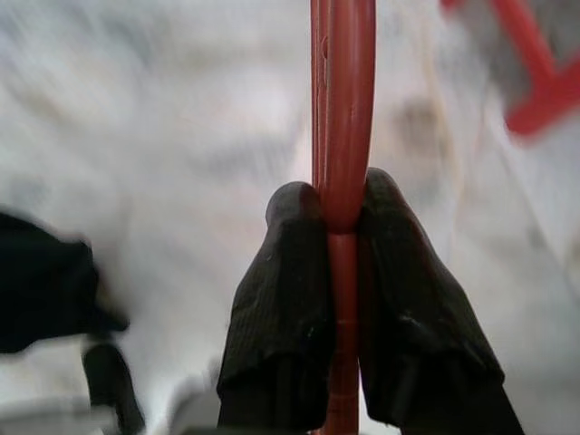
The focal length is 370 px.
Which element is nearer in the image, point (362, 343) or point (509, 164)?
point (362, 343)

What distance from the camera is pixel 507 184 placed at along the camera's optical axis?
0.671 m

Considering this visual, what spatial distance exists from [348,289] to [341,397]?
0.077ft

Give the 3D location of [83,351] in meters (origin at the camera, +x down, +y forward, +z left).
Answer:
(0.235, 0.627, 0.360)

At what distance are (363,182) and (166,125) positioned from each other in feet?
2.295

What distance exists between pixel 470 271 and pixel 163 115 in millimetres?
646

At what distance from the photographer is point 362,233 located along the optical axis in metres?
0.073

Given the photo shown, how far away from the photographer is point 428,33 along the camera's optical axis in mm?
708

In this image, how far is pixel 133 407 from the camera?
0.589m

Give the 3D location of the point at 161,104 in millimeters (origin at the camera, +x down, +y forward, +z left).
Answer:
(-216, 710, 254)

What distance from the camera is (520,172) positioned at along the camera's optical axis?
675 mm

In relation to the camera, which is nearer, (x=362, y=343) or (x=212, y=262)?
(x=362, y=343)

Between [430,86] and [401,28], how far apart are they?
13.1cm

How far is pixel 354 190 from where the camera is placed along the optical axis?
0.236 feet

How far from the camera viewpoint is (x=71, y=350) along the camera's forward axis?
2.085ft

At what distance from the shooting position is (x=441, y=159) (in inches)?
26.72

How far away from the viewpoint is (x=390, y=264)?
0.062 meters

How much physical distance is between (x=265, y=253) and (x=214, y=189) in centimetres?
63.2

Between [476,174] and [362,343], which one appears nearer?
[362,343]

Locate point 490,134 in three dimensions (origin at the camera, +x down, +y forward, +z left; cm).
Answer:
(-15.1, 68.3, -37.3)
